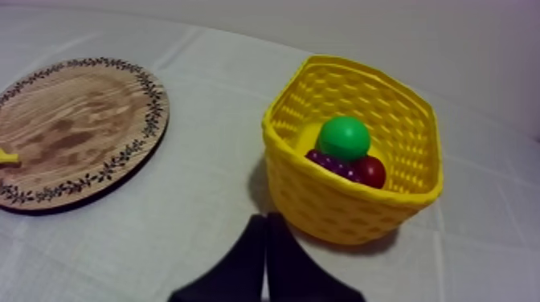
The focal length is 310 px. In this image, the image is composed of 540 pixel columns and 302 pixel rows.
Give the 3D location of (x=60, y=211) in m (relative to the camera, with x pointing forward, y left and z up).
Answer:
(0.262, 0.226, -0.061)

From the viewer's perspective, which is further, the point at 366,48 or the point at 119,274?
the point at 366,48

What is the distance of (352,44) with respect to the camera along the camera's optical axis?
1.960ft

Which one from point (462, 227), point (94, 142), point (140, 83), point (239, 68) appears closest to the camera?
point (94, 142)

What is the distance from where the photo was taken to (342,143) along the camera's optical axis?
0.364 meters

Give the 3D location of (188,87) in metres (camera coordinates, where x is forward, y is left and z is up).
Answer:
(0.451, 0.136, 0.097)

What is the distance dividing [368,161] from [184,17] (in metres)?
0.502

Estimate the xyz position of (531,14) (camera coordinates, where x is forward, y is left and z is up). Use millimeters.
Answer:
(456, -538, 295)

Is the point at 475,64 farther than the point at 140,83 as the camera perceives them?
Yes

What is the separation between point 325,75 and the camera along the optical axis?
39.1 cm

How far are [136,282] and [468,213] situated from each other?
1.407ft

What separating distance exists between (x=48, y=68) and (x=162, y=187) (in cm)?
32.9

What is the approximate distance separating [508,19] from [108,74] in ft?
2.512

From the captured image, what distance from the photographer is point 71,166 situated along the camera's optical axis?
29.9cm

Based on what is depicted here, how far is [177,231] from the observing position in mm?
285

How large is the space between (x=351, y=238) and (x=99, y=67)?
17.60 inches

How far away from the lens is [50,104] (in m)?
0.362

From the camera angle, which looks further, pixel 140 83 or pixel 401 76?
pixel 401 76

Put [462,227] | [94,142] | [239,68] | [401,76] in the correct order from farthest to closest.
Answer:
[401,76]
[239,68]
[462,227]
[94,142]

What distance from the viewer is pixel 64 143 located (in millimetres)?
322

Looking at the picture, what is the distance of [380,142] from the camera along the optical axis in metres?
0.427

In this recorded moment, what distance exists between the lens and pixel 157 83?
425 millimetres

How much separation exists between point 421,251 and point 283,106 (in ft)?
0.758
